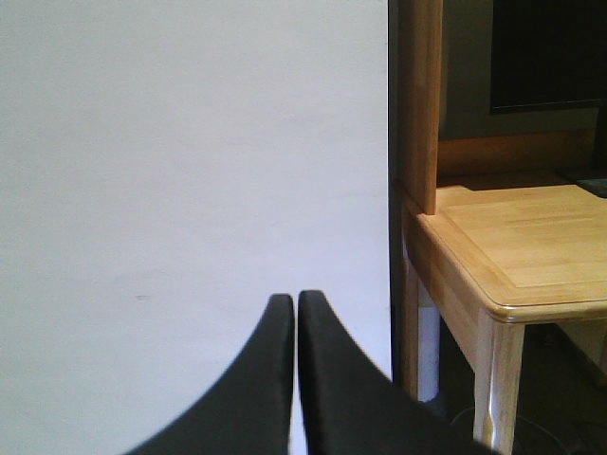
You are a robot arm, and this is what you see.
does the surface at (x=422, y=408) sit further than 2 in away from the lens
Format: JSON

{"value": true}

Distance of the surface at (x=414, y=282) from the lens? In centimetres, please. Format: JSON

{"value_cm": 94.0}

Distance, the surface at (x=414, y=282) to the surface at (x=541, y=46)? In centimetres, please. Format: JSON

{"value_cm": 47.9}

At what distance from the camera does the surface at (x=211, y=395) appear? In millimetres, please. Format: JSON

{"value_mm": 73}

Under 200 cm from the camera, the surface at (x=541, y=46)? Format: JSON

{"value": true}

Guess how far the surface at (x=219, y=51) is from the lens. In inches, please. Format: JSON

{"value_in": 28.8}

